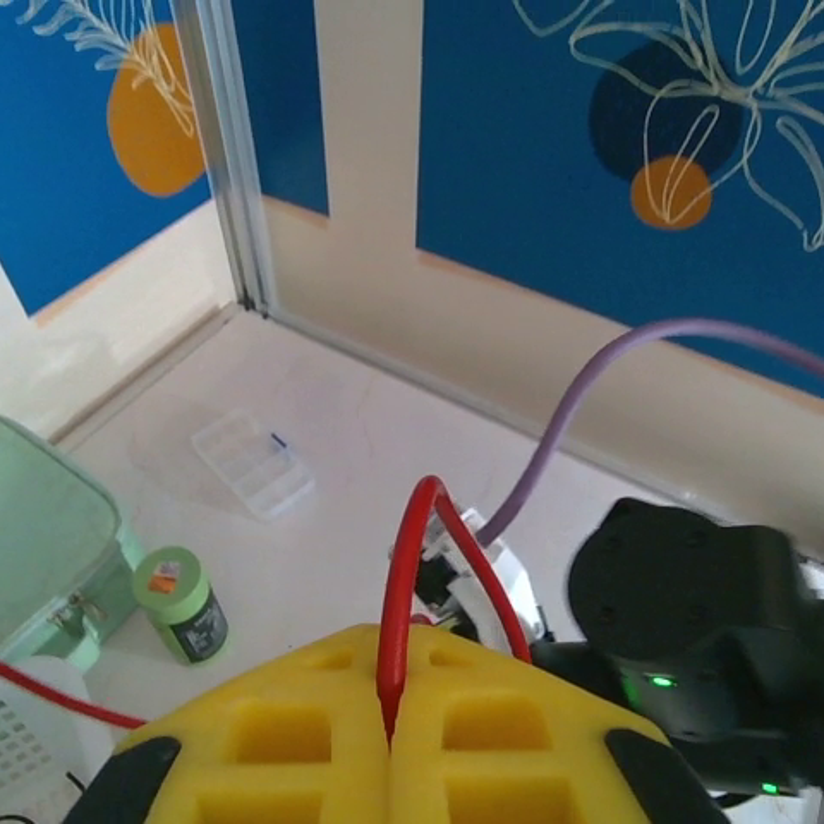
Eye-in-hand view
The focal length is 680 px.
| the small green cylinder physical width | 46 mm. |
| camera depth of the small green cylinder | 467 mm. |
